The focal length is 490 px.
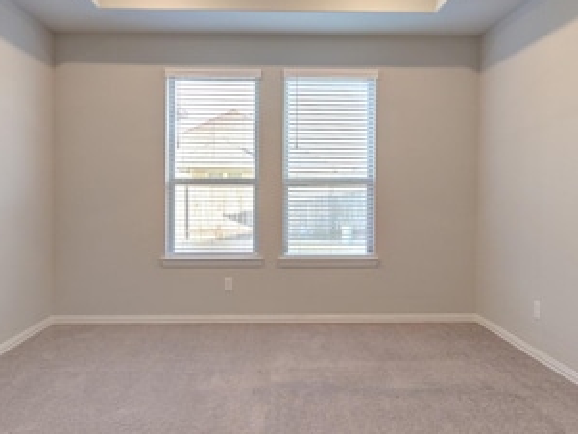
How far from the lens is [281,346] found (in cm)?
364

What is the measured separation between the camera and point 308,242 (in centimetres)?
438

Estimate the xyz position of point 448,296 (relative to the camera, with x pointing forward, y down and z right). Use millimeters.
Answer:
(4430, 698, 1411)

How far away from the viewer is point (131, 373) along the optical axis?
3.08m

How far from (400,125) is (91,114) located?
2.73 m

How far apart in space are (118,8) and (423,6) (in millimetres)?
2339

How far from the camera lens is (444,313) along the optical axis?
4.42 meters

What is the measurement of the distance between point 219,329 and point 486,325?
2.25 m

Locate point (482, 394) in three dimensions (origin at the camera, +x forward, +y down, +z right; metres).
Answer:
(2.84, 1.00, 1.09)

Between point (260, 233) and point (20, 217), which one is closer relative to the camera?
point (20, 217)

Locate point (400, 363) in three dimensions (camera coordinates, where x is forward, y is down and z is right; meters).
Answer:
(3.31, 0.97, 0.73)

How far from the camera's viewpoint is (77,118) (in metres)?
4.13

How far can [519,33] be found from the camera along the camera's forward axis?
3.69 meters

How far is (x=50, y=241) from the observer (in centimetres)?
415

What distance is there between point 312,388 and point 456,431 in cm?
82

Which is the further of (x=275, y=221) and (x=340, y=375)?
(x=275, y=221)

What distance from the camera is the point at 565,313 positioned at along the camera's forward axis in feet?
10.4

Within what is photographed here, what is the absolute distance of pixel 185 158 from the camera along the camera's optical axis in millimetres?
4271

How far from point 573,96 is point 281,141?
87.1 inches

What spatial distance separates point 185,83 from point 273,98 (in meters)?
0.80

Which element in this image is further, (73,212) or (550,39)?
(73,212)
